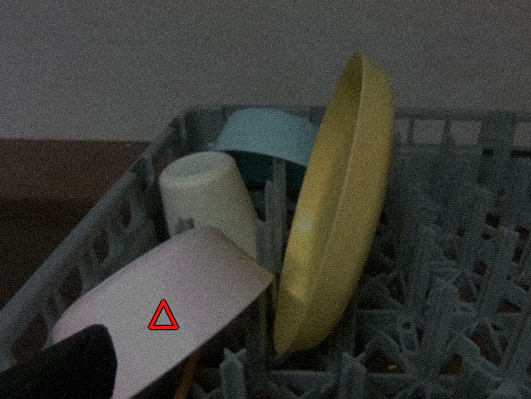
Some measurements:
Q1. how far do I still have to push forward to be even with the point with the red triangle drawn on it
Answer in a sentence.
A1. The point with the red triangle drawn on it: 7.8 cm.

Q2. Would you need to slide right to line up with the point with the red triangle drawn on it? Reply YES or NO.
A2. NO

